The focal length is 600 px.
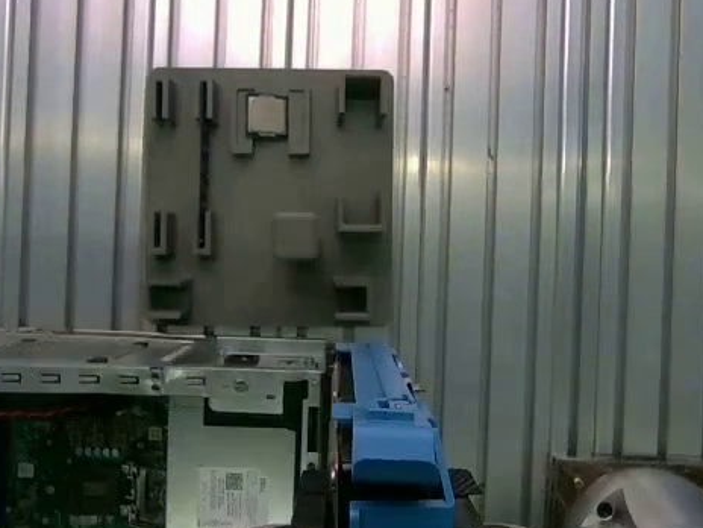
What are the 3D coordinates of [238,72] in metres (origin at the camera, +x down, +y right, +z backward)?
(-0.162, -0.096, -0.507)

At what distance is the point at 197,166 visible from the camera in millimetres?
504

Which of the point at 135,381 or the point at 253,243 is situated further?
the point at 253,243

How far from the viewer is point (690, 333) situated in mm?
528

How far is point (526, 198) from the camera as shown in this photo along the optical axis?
52.4 cm

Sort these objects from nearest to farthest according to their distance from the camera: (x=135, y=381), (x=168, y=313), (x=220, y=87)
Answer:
(x=135, y=381) < (x=168, y=313) < (x=220, y=87)

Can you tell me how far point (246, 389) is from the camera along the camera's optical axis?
343 mm

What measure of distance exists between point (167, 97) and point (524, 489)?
0.447 meters

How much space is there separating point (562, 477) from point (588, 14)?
1.327 ft

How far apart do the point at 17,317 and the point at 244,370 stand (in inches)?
10.97

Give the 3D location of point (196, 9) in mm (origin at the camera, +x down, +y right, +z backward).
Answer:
(-220, -134, -516)

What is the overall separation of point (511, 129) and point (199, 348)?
1.049 ft

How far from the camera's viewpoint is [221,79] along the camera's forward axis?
0.505m

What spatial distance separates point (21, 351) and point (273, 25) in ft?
1.084

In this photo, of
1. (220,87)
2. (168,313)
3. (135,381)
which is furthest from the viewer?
(220,87)

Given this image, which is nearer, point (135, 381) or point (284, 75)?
point (135, 381)

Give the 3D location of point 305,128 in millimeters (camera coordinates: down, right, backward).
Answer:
(-113, -38, -499)

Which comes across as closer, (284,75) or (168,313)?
(168,313)

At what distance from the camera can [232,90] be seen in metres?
0.504

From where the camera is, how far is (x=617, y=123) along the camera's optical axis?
528 mm

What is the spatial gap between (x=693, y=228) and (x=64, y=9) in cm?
58.0

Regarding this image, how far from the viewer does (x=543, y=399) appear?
52.2 centimetres

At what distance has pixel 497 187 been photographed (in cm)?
52.3
